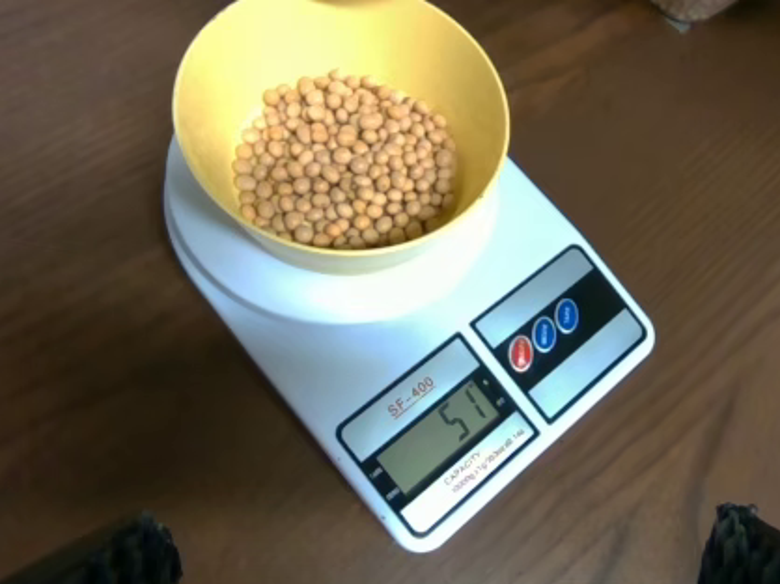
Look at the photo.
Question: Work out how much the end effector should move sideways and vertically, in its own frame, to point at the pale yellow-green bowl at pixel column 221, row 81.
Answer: Move the gripper 8.5 centimeters to the left and 5.9 centimeters up.

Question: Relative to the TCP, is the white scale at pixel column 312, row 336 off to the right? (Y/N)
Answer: N

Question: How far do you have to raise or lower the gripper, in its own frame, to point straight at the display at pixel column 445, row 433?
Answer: The TCP, moving up or down in the gripper frame to center on the display at pixel column 445, row 433, needs to go 7.3 centimeters down.

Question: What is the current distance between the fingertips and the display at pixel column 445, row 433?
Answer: My estimate: 15.5 centimeters.

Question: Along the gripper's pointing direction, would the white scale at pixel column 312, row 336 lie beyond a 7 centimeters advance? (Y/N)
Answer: Y

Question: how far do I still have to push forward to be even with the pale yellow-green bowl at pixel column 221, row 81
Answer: 17.9 centimeters forward.

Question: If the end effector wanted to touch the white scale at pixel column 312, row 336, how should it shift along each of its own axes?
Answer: The hand-frame displacement from the fingertips to the white scale at pixel column 312, row 336 is 5.5 centimeters to the left, 3.8 centimeters down and 15.5 centimeters forward.

